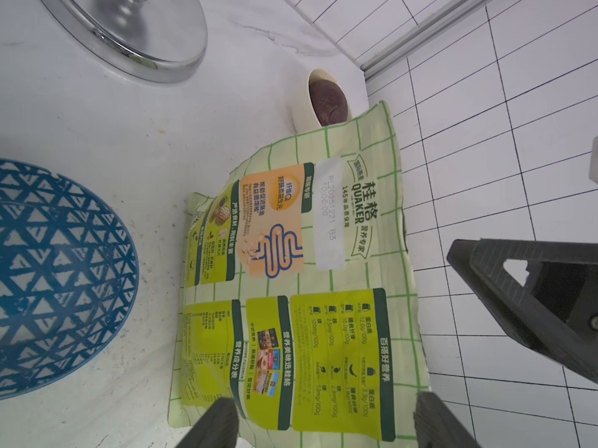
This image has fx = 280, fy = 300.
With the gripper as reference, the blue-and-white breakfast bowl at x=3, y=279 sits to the left.
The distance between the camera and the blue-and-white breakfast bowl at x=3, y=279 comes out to 17.7 centimetres.
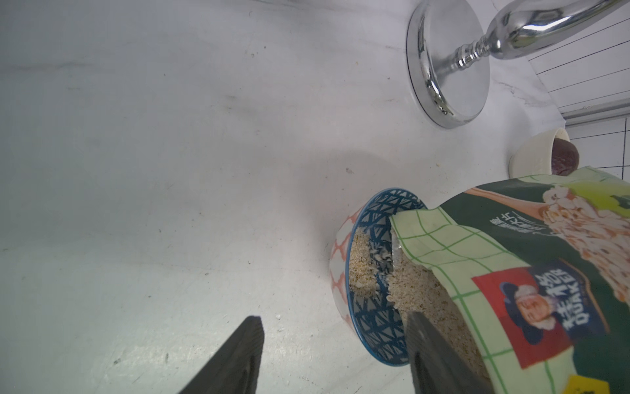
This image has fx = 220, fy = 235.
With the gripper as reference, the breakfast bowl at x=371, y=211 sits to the right.
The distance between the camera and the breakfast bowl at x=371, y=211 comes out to 17.6 centimetres.
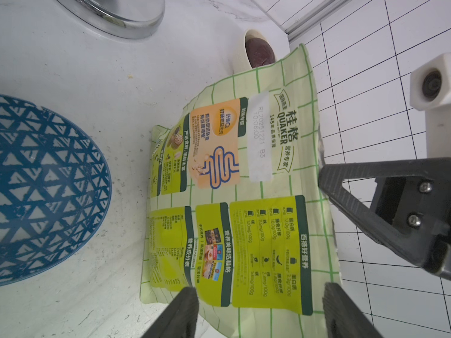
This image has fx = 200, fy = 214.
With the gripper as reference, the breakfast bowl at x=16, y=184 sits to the left.
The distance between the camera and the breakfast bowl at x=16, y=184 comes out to 16.7 centimetres.
